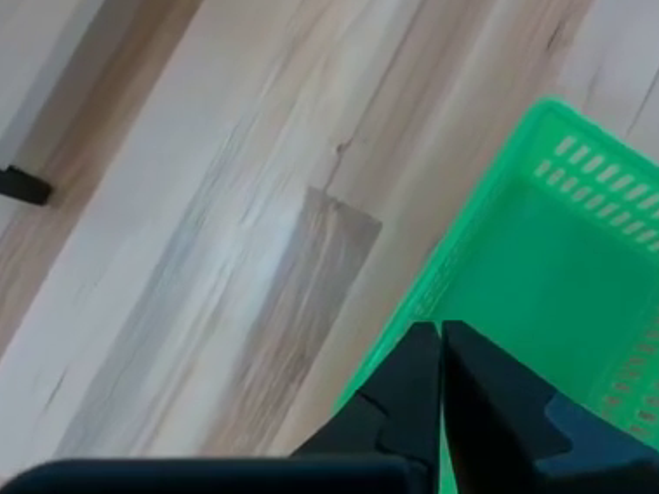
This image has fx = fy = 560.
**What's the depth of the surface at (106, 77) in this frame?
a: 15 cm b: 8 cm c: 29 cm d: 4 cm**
c

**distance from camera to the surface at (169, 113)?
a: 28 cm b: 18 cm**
a

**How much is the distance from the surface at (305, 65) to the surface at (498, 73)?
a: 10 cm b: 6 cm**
a

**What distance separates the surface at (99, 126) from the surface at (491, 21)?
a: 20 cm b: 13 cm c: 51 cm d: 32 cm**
a

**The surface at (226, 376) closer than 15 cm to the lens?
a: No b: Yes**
a

